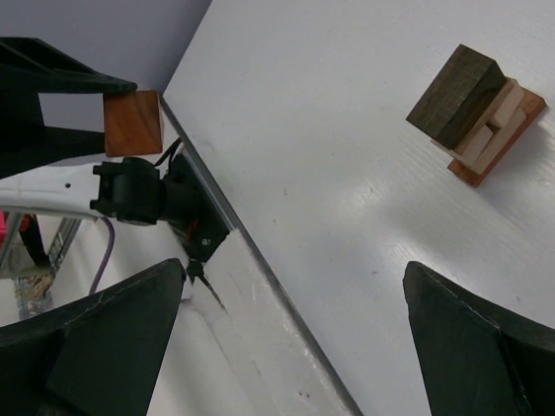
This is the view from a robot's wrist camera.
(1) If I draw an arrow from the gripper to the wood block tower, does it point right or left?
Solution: right
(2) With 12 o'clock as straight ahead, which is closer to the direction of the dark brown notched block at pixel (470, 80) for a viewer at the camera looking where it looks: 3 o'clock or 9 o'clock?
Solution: 3 o'clock
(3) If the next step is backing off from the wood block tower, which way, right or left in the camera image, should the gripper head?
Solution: left
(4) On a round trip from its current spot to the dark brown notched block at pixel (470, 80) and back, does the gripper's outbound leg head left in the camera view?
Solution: no
